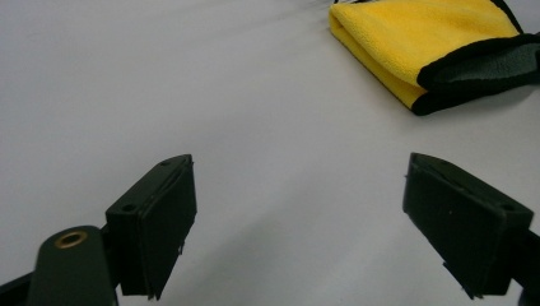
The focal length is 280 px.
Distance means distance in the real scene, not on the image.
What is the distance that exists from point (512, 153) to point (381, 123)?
0.311 feet

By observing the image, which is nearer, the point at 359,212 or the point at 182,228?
the point at 182,228

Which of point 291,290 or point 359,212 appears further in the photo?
point 359,212

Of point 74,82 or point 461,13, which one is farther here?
point 461,13

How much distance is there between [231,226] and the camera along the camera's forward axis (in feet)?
0.474

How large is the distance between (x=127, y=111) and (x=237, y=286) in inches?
5.38

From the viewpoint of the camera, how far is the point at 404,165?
7.14 inches

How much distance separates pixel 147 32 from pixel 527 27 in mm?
435

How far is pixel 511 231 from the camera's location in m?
0.061

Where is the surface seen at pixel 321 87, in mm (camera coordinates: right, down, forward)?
(43, -53, 225)

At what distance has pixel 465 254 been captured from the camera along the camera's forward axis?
0.232 feet

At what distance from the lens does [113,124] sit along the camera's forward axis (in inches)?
7.10

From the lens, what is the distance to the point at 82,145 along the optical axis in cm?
16.7

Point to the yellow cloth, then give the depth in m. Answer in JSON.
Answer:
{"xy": [434, 38], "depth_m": 0.254}

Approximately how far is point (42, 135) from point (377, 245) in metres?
0.208

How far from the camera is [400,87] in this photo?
22.1 centimetres

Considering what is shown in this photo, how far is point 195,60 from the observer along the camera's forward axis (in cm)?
23.2

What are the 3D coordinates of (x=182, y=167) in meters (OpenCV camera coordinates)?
(-0.027, 0.005, 0.087)
